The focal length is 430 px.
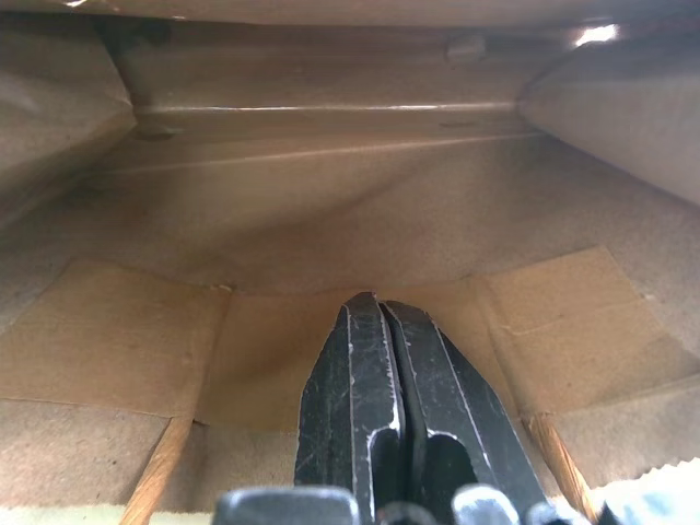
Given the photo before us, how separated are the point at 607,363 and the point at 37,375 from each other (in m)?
0.124

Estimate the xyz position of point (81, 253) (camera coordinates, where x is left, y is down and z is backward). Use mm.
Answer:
(71, -3, -114)

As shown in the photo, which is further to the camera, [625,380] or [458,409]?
[625,380]

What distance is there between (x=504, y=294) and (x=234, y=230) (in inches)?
2.97

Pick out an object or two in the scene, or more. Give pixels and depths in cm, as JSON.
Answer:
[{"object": "paper bag", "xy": [350, 220], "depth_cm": 12.6}]

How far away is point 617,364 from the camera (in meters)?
0.095

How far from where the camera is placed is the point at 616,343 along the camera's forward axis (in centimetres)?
9.8

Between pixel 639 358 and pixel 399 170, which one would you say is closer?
pixel 639 358

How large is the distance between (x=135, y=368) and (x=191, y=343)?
0.044 ft

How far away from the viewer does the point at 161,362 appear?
98mm

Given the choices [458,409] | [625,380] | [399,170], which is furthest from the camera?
[399,170]

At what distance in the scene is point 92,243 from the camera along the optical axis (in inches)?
4.52

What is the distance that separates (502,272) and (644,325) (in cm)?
3.4

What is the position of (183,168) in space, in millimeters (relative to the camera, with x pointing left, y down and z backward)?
(48, -28, -125)

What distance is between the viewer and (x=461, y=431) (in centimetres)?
6.0

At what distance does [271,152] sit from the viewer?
12.9 cm

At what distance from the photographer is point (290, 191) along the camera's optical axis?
12.7cm

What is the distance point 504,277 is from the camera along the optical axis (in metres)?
0.115
